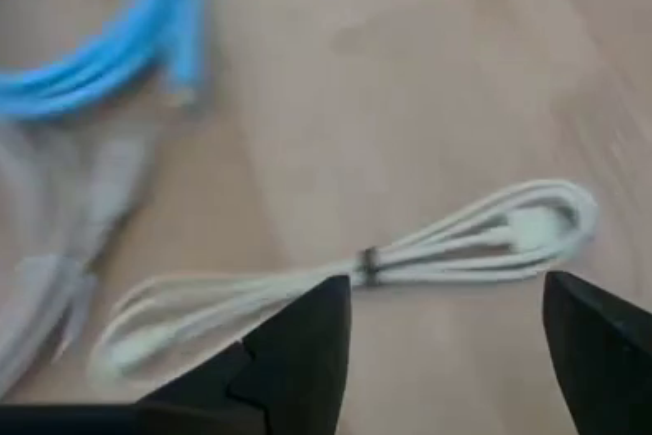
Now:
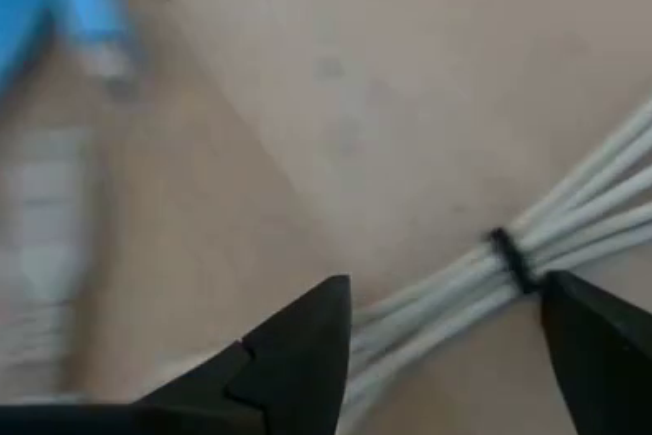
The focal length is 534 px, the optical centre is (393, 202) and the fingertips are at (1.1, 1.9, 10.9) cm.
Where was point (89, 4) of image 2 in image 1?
[186, 61]
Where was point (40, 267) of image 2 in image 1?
[106, 196]
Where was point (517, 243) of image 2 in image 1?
[378, 258]
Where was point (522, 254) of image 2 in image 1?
[377, 265]
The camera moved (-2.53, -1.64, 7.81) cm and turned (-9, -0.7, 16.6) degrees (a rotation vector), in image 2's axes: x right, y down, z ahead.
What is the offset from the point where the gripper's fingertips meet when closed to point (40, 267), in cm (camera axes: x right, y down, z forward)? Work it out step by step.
In image 1: (106, 196)
Lens distortion: small
Without the rotation = (106, 196) rotated by (9, 0.7, -16.6) degrees = (112, 194)
Parallax in y = 194 − 267 = -73 px
Pixels from centre = 194 − 202 = -8 px
Depth = (focal length × move down − pixels from centre × move ahead) / parallax = (534 × (-1.64) − (-8) × 7.81) / (-73) = (-875.76 − (-62.48)) / (-73) = -813.28 / (-73) = 11.1 cm
Right of the camera = (x − centre x) × depth / focal length = (40 − 393) × 11.1 / 534 = -7.3 cm
Down from the camera = (y − centre y) × depth / focal length = (267 − 202) × 11.1 / 534 = 1.4 cm
From the fingertips = (right, down, depth) − fingertips = (-7.3, 1.4, 11.1) − (1.1, 1.9, 10.9) = (-8.4, -0.5, 0.2) cm
If I closed now, would that point be between the fingertips? no
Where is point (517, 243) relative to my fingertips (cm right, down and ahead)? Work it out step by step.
In image 1: (378, 258)
Lens distortion: small
Without the rotation = (378, 258) rotated by (9, 0.7, -16.6) degrees = (389, 176)
Parallax in x = 389 − 517 = -128 px
Pixels from centre = 389 − 393 = -4 px
Depth = (focal length × move right − pixels from centre × move ahead) / parallax = (534 × (-2.53) − (-4) × 7.81) / (-128) = (-1351.02 − (-31.24)) / (-128) = -1319.78 / (-128) = 10.3 cm
Right of the camera = (x − centre x) × depth / focal length = (517 − 393) × 10.3 / 534 = 2.4 cm
Down from the camera = (y − centre y) × depth / focal length = (243 − 202) × 10.3 / 534 = 0.8 cm
From the fingertips = (right, down, depth) − fingertips = (2.4, 0.8, 10.3) − (1.1, 1.9, 10.9) = (1.3, -1.1, -0.6) cm
If I closed now, would that point be between the fingertips? maybe
